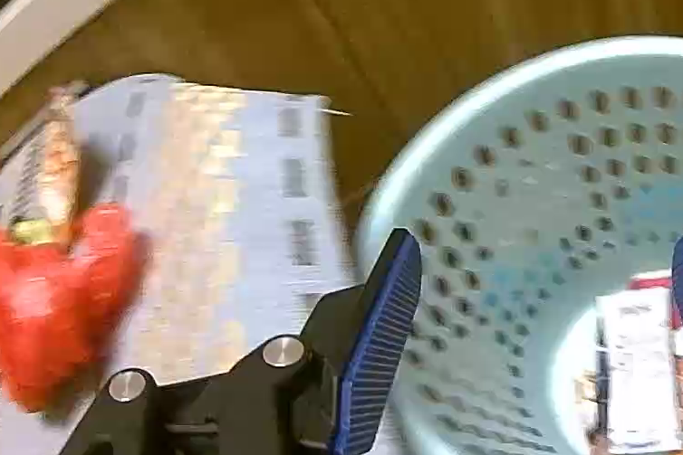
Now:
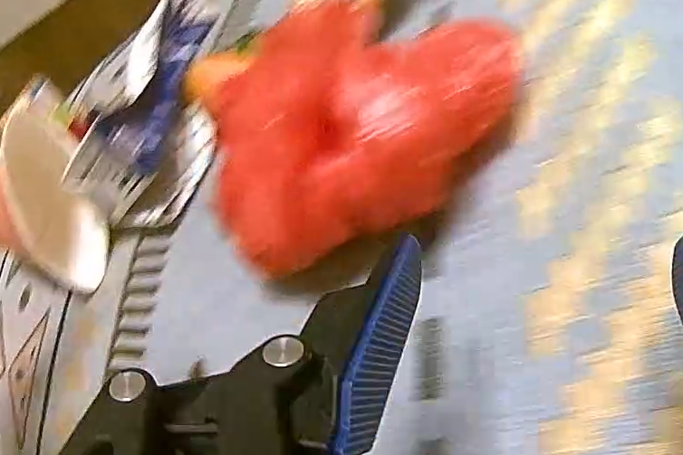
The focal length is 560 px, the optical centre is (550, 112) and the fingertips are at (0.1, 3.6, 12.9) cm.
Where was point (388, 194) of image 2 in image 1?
[49, 353]
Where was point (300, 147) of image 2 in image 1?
[0, 328]
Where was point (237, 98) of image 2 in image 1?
out of view
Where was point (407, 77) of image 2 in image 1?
[39, 272]
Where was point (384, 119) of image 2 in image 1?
[30, 305]
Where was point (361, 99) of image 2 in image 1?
[11, 293]
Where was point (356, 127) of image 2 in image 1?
[16, 313]
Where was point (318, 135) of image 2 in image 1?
[2, 319]
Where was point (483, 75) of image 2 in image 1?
[97, 255]
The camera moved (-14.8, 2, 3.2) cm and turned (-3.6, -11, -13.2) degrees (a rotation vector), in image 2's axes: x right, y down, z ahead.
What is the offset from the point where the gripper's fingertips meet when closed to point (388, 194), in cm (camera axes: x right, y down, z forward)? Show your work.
In image 1: (49, 353)
Lens distortion: too large to triangulate
Depth ≈ 15.8 cm
Right of the camera ≈ -4.7 cm
Down from the camera ≈ 2.4 cm
Offset = (right, down, depth) - fingertips = (-4.7, 2.4, 15.8) - (0.1, 3.6, 12.9) = (-4.8, -1.2, 2.9) cm
Between the fingers? no
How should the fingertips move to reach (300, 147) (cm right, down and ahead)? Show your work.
In image 1: (0, 328)
Lens distortion: too large to triangulate
Depth ≈ 15.3 cm
Right of the camera ≈ -7.4 cm
Down from the camera ≈ 1.1 cm
Offset = (right, down, depth) - fingertips = (-7.4, 1.1, 15.3) - (0.1, 3.6, 12.9) = (-7.5, -2.5, 2.4) cm
Between the fingers? no
